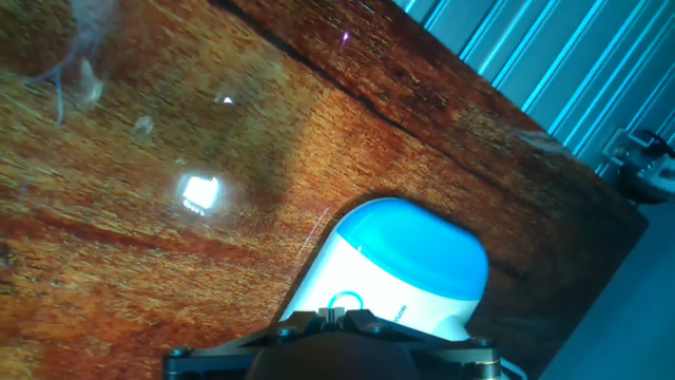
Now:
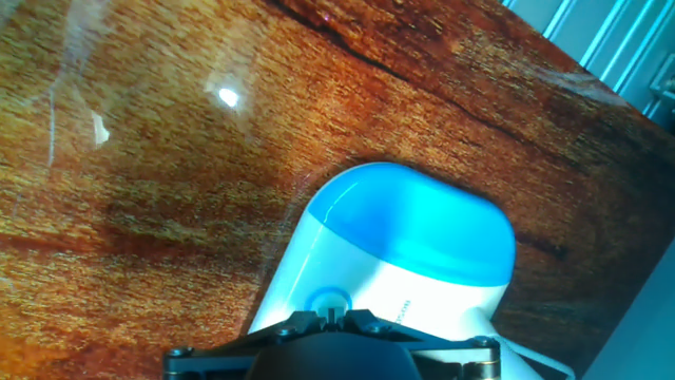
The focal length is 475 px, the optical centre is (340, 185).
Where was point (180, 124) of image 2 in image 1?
[251, 160]
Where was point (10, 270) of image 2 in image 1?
[114, 260]
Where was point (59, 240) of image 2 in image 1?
[153, 239]
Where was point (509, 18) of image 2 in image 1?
[497, 96]
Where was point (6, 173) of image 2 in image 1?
[125, 188]
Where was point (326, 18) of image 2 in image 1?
[364, 90]
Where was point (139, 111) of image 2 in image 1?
[224, 149]
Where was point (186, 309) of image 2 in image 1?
[234, 299]
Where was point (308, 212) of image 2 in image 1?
[336, 232]
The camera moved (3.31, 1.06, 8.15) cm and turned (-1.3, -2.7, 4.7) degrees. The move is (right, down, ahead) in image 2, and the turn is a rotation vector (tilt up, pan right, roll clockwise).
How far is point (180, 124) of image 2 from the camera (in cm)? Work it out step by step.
Same point in image 1: (251, 160)
Lens distortion: small
Without the rotation = (251, 160) rotated by (1.3, 2.7, -4.7) degrees = (272, 156)
Parallax in x = 272 − 180 = 92 px
Pixels from centre = 272 − 340 = -68 px
Depth = (focal length × move right − pixels from centre × move ahead) ÷ parallax = (475 × 3.31 − (-68) × 8.15) ÷ 92 = (1572.25 − (-554.2)) ÷ 92 = 2126.45 ÷ 92 = 23.1 cm
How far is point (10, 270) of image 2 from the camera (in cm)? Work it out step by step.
Same point in image 1: (114, 260)
Lens distortion: small
Without the rotation = (114, 260) rotated by (1.3, 2.7, -4.7) degrees = (148, 264)
Parallax in x = 148 − 10 = 138 px
Pixels from centre = 148 − 340 = -192 px
Depth = (focal length × move right − pixels from centre × move ahead) ÷ parallax = (475 × 3.31 − (-192) × 8.15) ÷ 138 = (1572.25 − (-1564.8)) ÷ 138 = 3137.05 ÷ 138 = 22.7 cm
